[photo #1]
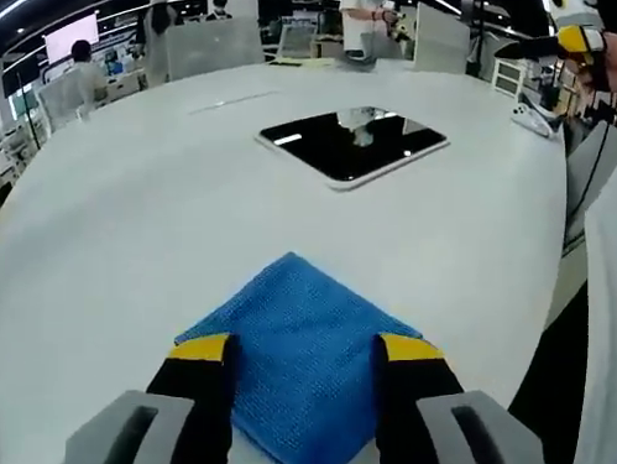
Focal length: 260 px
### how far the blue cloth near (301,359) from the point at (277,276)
roughly 1.9 inches

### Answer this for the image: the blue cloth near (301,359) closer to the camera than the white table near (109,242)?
Yep

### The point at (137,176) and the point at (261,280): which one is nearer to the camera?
The point at (261,280), I think.

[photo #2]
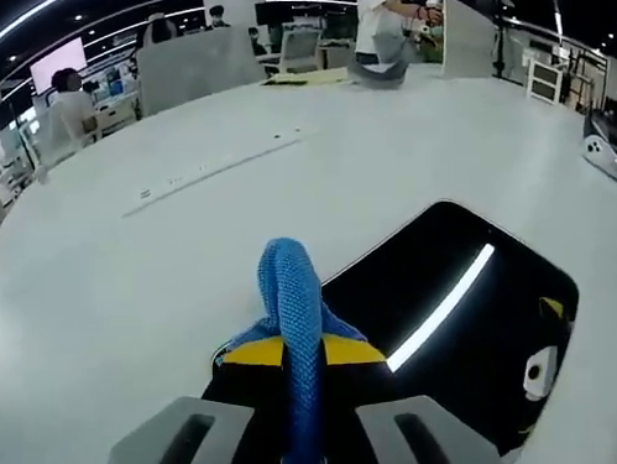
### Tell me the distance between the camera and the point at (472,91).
Depth: 24.9 inches.

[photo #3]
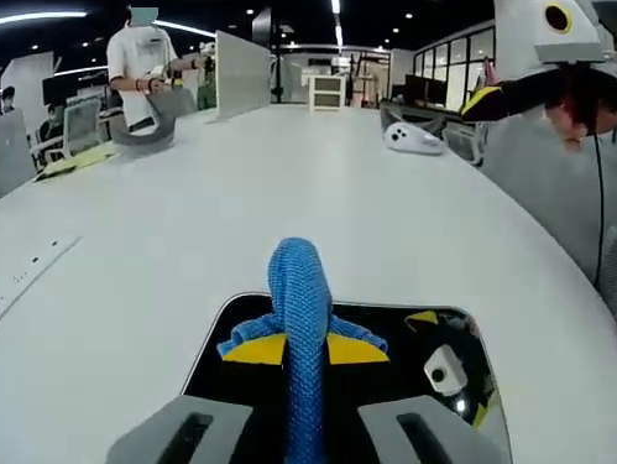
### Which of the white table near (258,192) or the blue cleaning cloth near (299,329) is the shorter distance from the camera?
The blue cleaning cloth is closest.

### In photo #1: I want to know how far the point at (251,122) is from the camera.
It's about 14.2 inches away.

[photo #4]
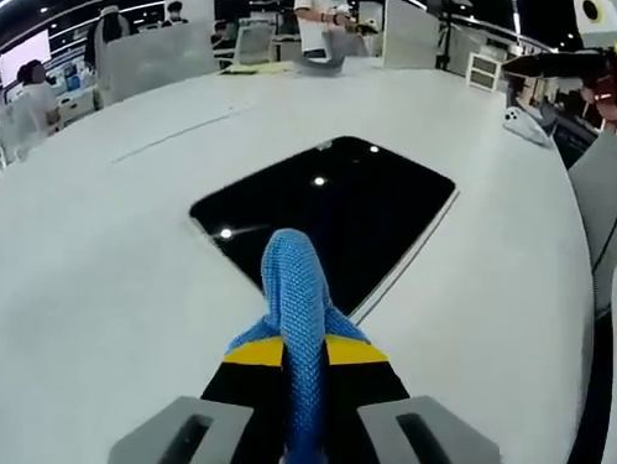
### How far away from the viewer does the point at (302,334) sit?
3.9 inches, roughly.

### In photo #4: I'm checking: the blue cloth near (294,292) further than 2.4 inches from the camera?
Yep

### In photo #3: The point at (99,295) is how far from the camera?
That's 5.8 inches.

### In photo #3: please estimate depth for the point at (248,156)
Maybe 17.7 inches.

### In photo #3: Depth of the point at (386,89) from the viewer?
About 216.0 inches from the camera.

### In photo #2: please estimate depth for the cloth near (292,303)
The depth is 4.4 inches.

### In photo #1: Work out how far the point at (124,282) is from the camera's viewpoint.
5.9 inches or so.

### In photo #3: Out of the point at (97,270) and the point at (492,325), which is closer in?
The point at (492,325).

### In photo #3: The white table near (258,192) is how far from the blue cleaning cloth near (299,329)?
I get 9.2 inches.

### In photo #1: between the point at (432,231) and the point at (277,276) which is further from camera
The point at (432,231) is deeper.

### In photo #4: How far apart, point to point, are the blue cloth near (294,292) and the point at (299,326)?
~0.7 inches

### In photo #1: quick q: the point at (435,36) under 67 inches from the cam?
Yep

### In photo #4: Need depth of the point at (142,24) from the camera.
Around 146.0 inches.

